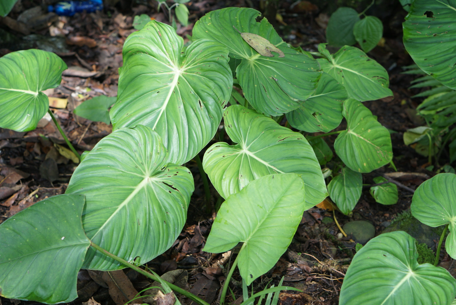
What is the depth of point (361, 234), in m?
1.792
